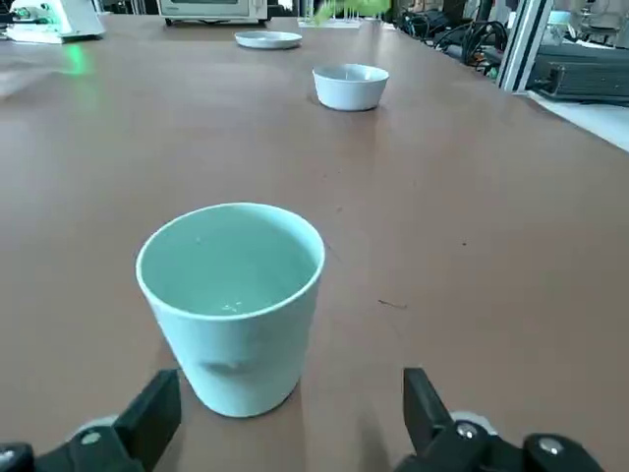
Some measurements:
> In order to align with the cup located at (228, 274), should the arm translate left or right?
Left.
> What distance along the pointing axis separates the jaws from the cup located at (228, 274)? (in metres)
Roughly 0.054 m.
